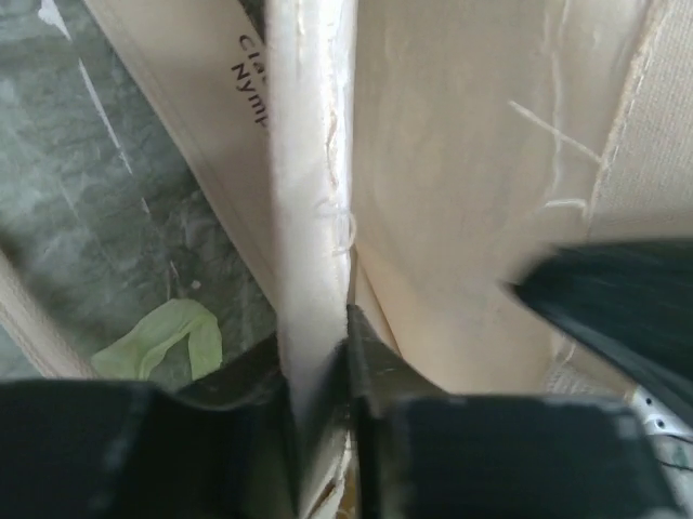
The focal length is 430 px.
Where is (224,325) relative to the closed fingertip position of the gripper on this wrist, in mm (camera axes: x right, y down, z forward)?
(-75, 25, 135)

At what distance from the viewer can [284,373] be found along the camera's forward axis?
0.290 feet

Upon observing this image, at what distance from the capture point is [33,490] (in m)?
0.029

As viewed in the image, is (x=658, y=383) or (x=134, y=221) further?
(x=134, y=221)

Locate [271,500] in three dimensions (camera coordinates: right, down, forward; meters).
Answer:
(-0.014, 0.044, 0.077)

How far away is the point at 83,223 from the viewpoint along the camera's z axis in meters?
0.224

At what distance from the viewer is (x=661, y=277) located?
0.076 m

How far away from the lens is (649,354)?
0.079m

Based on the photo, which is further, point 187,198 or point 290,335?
point 187,198

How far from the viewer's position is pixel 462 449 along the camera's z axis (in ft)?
0.101

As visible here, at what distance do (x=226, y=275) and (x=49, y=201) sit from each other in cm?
10.8

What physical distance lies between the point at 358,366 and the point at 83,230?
19.9cm

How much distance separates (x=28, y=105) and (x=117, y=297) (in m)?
0.105

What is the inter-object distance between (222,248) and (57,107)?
117 mm

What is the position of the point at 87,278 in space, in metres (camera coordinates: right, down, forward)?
(-0.138, 0.009, 0.225)

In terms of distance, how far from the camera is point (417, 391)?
0.249 ft

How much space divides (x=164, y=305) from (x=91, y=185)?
0.257 ft

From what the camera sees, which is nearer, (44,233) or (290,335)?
(290,335)

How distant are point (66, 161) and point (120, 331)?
0.095 meters

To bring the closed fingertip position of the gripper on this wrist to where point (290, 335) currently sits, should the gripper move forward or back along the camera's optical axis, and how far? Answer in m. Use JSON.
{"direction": "back", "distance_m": 0.054}

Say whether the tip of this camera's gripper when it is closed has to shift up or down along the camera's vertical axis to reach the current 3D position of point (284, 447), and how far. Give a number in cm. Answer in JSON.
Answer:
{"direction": "down", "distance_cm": 2.0}

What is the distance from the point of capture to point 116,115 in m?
0.234

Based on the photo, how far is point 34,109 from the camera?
208 millimetres

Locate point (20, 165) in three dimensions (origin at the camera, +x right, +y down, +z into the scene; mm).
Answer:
(-158, -47, 204)

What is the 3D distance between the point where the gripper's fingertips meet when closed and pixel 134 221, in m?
0.153

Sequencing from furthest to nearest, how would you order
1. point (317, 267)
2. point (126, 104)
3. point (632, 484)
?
1. point (126, 104)
2. point (317, 267)
3. point (632, 484)

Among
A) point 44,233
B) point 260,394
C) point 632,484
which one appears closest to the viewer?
point 632,484
